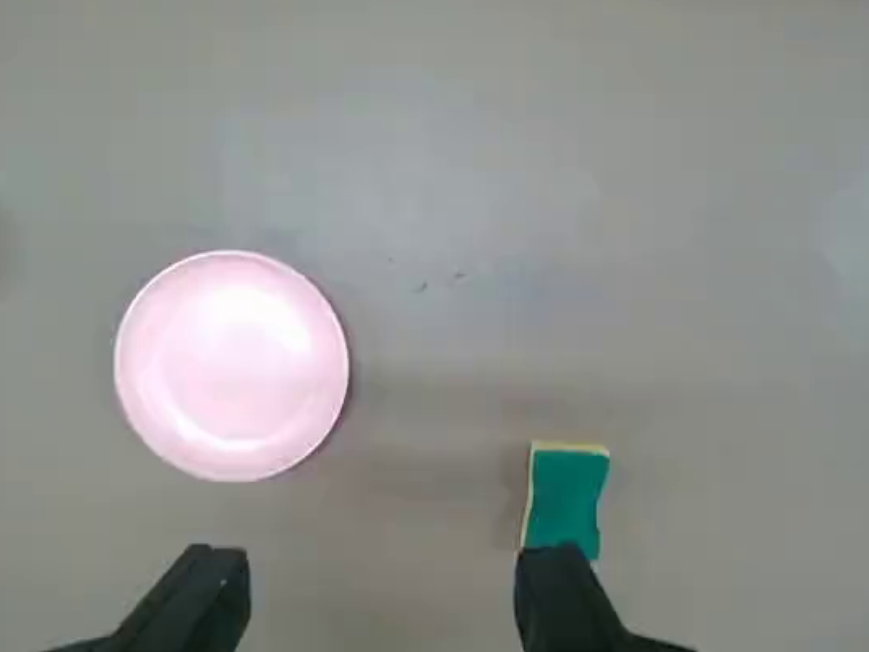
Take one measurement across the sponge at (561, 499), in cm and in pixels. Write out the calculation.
Physical span ≈ 6.6 cm
Opposite edges: (527, 495), (601, 504)
Span in pixels = √((601 − 527)² + (504 − 495)²) = 75 px
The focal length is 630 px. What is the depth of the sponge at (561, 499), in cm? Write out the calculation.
Depth = focal length × physical span ÷ span in pixels = 630 × 6.6 ÷ 75 = 55.4 cm
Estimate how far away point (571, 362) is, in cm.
56.4
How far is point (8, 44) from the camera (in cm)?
52.3
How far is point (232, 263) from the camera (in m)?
0.533
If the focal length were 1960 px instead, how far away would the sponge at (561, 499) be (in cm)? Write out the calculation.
Depth = focal length × physical span ÷ span in pixels = 1960 × 6.6 ÷ 75 = 172.5 cm
